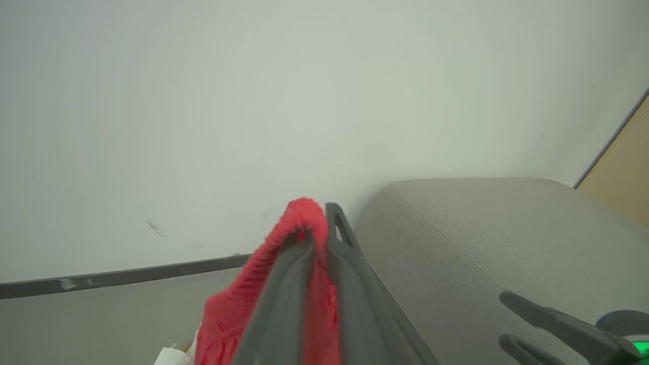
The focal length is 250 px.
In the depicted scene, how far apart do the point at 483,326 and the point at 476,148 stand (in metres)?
0.607

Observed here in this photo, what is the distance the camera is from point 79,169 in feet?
1.419

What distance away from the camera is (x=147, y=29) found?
0.367 m

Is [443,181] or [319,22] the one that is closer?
[319,22]

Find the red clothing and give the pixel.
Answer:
(238,309)

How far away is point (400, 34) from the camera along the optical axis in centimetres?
52.5

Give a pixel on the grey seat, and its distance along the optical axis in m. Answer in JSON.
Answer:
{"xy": [481, 239], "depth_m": 0.509}

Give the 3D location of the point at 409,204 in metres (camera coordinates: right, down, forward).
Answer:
(0.214, 0.071, 0.617)

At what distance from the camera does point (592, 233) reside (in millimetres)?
605

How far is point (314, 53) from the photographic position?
48.0 cm

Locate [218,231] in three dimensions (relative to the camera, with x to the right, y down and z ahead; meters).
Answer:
(-0.268, 0.144, 0.633)

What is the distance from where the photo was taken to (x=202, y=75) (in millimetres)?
430

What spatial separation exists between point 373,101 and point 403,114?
106mm

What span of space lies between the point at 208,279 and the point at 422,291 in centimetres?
53.7

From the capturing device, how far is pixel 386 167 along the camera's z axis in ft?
2.413

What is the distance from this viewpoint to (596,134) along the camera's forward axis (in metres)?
1.206

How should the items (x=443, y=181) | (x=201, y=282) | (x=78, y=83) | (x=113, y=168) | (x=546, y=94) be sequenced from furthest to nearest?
(x=546, y=94) > (x=443, y=181) > (x=201, y=282) > (x=113, y=168) > (x=78, y=83)

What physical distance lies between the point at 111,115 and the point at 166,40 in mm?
160

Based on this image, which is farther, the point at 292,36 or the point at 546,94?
the point at 546,94
